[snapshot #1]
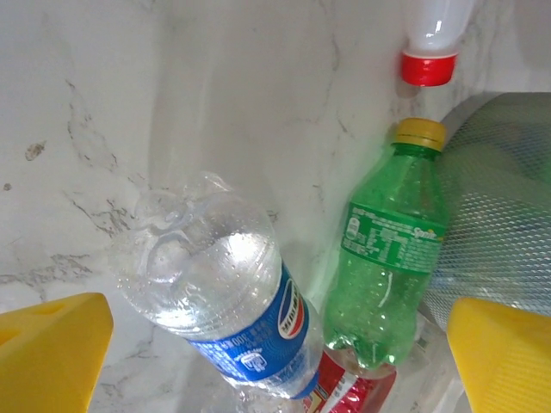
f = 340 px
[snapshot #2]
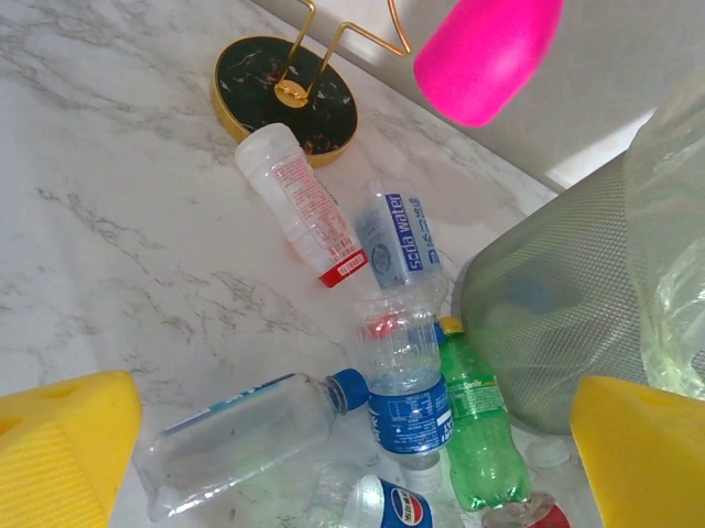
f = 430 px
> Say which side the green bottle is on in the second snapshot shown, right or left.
right
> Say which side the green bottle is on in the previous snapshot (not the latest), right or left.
right
